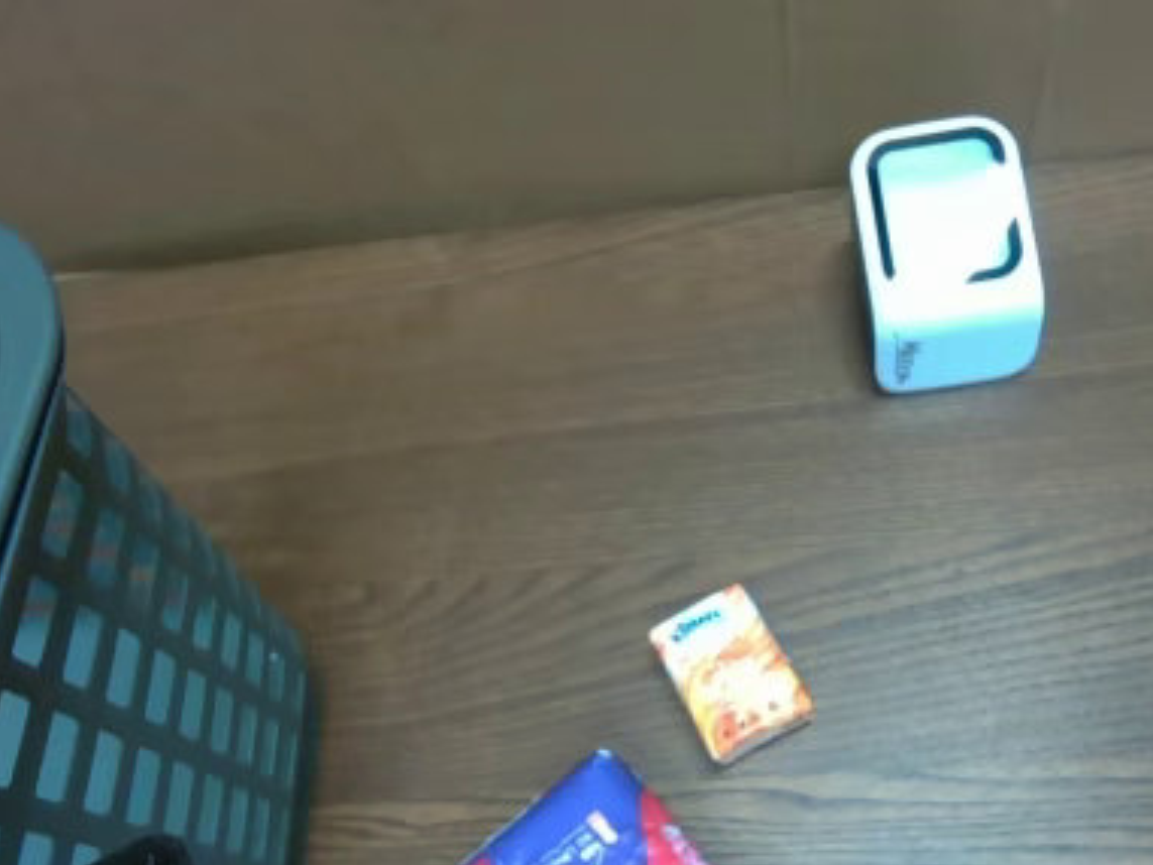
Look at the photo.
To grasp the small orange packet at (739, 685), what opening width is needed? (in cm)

5.2 cm or so.

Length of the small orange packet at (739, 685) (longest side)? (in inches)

Best guess, 3.0 in.

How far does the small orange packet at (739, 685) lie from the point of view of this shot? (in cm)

It's 47.0 cm away.

